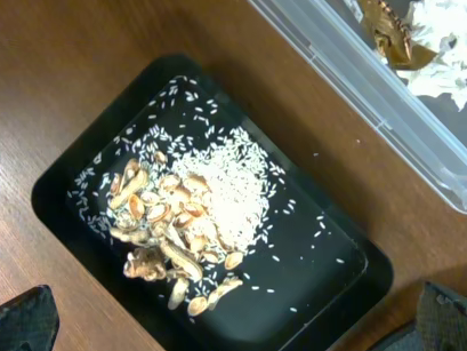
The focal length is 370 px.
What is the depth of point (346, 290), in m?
0.337
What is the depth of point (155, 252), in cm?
33.6
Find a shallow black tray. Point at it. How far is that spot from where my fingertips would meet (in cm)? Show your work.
Where the fingertips would meet: at (236, 304), depth: about 9.5 cm
Shallow black tray: at (250, 338), depth: about 34.4 cm
Ahead = object depth - fingertip depth = 34.4 - 9.5 = 24.9 cm
Right of the fingertips: about 1.1 cm
Down from the fingertips: about 12.0 cm
Straight-line distance = sqrt(ahead^2 + right^2 + down^2) = sqrt(24.9^2 + 1.1^2 + 12.0^2) = 27.7 cm
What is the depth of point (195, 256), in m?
0.340
